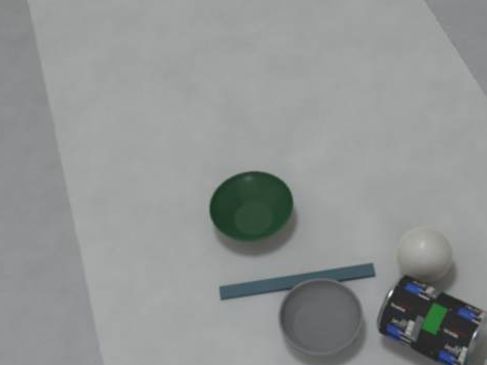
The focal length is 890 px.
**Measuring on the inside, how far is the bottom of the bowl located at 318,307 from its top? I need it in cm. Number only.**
2.2

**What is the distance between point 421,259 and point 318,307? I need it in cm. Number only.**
13.7

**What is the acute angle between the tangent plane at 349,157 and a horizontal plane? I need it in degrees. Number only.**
0

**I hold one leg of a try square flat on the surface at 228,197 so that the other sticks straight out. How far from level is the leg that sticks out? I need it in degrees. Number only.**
45

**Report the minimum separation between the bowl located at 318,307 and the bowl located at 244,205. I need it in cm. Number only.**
7.5

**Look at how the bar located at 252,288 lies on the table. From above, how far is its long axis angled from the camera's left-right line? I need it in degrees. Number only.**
6

